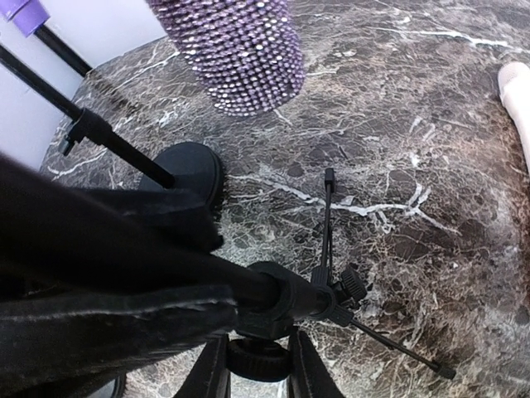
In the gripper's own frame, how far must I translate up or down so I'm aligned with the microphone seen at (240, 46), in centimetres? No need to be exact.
Up by 9 cm.

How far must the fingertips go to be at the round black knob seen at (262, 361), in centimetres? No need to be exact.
2 cm.

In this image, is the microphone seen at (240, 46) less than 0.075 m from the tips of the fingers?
No.

